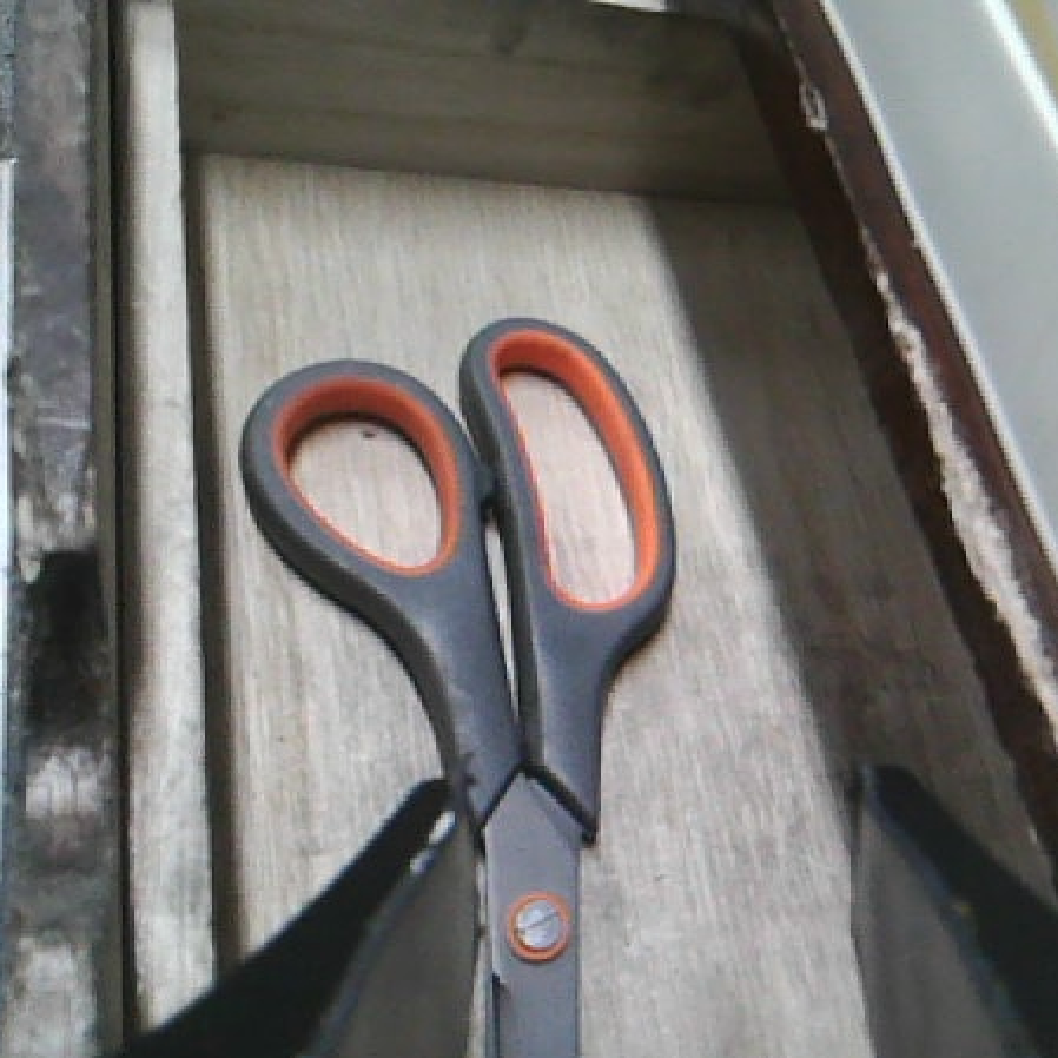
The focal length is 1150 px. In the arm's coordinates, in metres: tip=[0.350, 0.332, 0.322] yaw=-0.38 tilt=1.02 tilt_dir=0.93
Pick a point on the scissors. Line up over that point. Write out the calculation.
Scissors: at (521, 764)
Going straight down, the gripper lands at: (483, 1028)
Gap right in the picture: about 0.002 m
Gap up in the picture: about 0.039 m
Picture right, in the arm's axes = (cos(yaw), sin(yaw)) = (cos(-0.38), sin(-0.38)) = (0.929, -0.371)
Picture up, in the arm's axes = (-sin(yaw), cos(yaw)) = (0.371, 0.929)
Move = gap right * picture right + gap up * picture up = 0.002 * (0.929, -0.371) + 0.039 * (0.371, 0.929) = (0.016, 0.035) m
New position = tip + move = (0.350, 0.332) + (0.016, 0.035) = (0.366, 0.367) m
Distance to move = sqrt(0.016^2 + 0.035^2) = 0.038 m
Lined up before the move (within 0.02 m)? 0.038 >= 0.02, so no
